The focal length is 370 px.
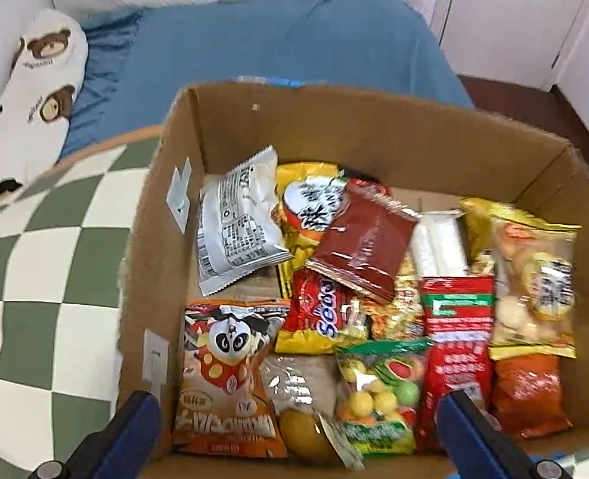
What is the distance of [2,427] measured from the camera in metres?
0.210

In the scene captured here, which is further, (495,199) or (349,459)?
(495,199)

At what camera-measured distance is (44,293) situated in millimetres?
262

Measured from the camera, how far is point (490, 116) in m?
0.250

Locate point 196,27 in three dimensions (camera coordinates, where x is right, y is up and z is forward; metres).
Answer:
(-0.347, 0.778, 1.129)

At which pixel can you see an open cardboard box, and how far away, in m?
(235, 123), 0.269 m

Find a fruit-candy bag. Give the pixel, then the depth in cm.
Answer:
(378, 398), 21.9 cm

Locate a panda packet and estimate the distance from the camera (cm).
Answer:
[229, 380], 22.1 cm

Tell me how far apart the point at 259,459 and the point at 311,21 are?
1288 millimetres

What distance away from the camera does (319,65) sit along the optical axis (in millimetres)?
979

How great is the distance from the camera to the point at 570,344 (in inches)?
9.10

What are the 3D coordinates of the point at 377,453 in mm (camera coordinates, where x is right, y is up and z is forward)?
(58, -147, 219)

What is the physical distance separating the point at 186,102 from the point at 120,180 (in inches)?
5.39

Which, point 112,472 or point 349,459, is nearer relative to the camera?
point 112,472

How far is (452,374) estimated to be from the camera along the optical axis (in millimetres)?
238

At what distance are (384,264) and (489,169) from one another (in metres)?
0.158

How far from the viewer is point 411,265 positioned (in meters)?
0.263

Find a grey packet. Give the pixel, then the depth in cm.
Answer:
(235, 231), 24.8 cm

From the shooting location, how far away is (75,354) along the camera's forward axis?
9.50 inches

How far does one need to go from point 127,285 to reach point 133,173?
20.2 cm

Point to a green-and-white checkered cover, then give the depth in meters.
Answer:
(14, 314), 0.254 meters

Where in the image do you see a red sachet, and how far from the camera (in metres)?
(458,356), 0.241 metres

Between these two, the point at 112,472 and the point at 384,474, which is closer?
the point at 112,472
